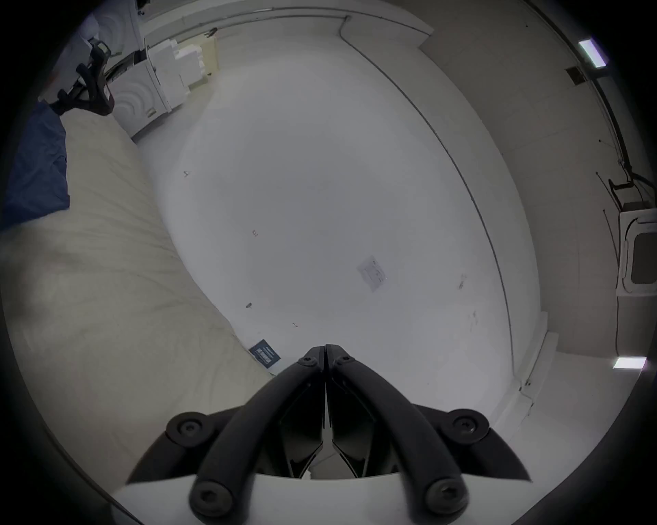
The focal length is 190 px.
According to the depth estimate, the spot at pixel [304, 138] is 49 inches from the camera.
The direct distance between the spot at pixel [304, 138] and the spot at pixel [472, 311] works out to 93 inches.
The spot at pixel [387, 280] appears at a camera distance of 55 inches.
